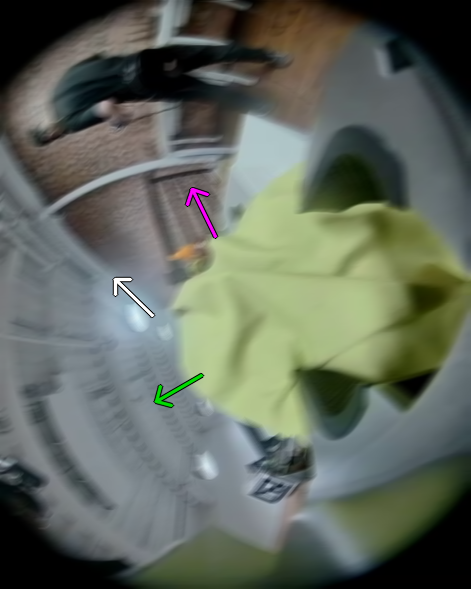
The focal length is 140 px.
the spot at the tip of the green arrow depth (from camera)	308 centimeters
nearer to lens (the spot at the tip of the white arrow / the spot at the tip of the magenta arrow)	The spot at the tip of the magenta arrow
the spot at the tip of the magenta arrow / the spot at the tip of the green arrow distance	507 centimeters
